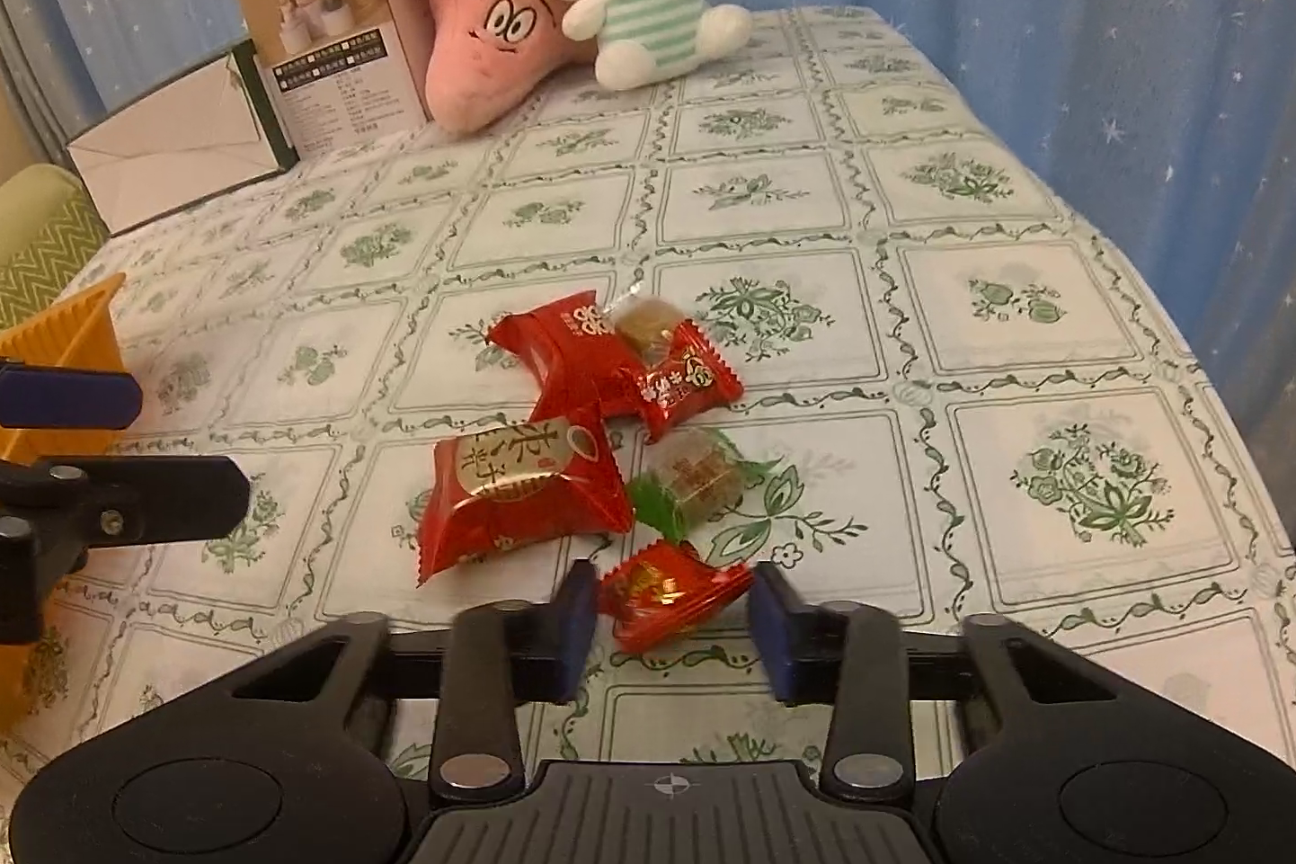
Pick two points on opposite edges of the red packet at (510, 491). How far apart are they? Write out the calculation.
Actual size ≈ 3.4 cm
Edges: (495, 429), (524, 544)
Size in the image = sqrt((524 - 495)^2 + (544 - 429)^2) = 119 px
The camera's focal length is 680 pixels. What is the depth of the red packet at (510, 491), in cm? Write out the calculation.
Depth = focal length * actual size / size in the image = 680 * 3.4 / 119 = 19.4 cm
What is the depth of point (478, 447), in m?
0.191
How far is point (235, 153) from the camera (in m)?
0.466
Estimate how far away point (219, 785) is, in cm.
4.7
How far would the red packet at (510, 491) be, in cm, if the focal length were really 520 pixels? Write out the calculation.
Depth = focal length * actual size / size in the image = 520 * 3.4 / 119 = 14.9 cm
